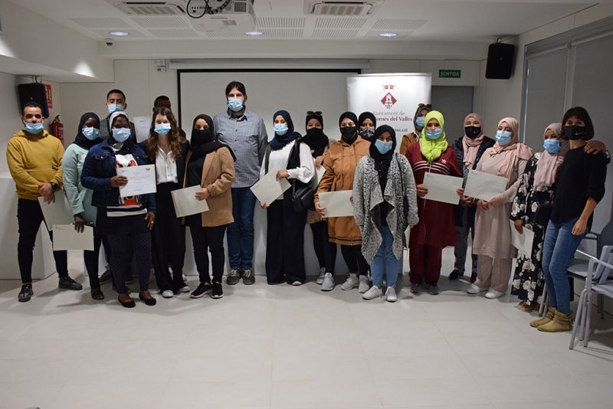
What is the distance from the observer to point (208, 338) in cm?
341

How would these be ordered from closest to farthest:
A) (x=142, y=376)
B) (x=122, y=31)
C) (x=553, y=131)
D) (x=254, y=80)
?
(x=142, y=376) → (x=553, y=131) → (x=122, y=31) → (x=254, y=80)

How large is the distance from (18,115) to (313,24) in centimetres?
366

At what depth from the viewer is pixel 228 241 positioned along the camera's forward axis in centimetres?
464

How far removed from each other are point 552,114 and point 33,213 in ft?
17.1

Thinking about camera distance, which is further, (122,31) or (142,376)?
(122,31)

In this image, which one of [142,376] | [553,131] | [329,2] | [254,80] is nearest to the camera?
[142,376]

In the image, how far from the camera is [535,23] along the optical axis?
5402 millimetres

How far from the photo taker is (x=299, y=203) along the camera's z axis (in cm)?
429

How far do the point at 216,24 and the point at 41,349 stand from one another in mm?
2746

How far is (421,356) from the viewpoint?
3156mm

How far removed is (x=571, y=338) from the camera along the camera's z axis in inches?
130

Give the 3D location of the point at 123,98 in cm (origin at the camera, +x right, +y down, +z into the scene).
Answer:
(-168, -98, 454)

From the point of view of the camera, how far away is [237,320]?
373 cm

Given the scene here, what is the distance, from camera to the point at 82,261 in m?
5.39

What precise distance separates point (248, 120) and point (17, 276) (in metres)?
2.70

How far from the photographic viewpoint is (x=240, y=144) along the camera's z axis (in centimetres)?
448

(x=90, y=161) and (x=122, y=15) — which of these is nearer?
(x=90, y=161)

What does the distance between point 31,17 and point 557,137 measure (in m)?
4.88

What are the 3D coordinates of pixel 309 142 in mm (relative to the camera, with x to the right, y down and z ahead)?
(31, -561, 4422)

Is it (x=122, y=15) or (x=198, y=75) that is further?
(x=198, y=75)

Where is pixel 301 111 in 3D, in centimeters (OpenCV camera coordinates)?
(-7, -135, 712)

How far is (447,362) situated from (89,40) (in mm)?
5712
